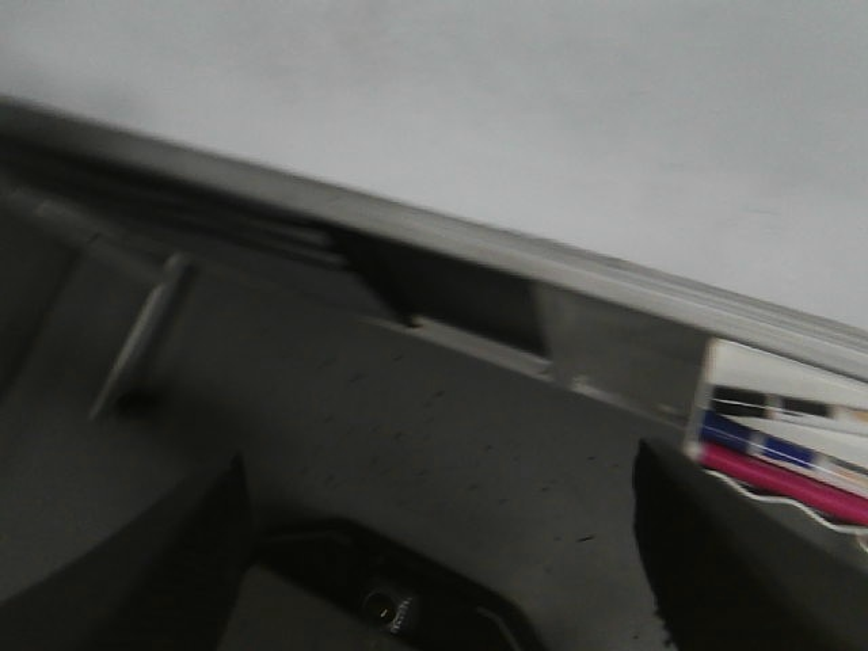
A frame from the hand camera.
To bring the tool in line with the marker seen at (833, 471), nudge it right.
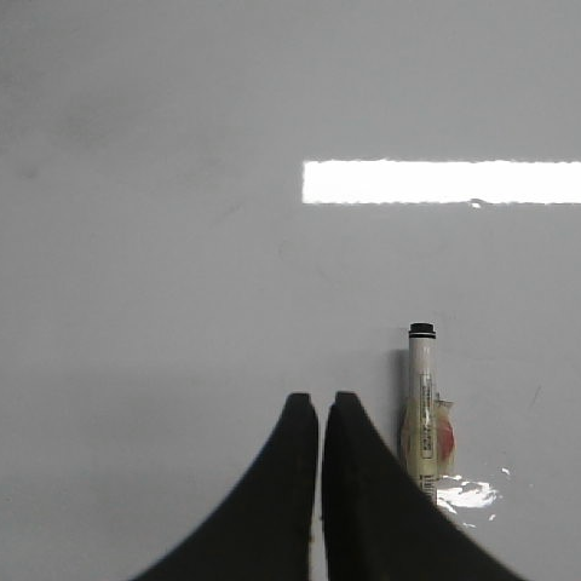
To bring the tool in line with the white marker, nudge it right.
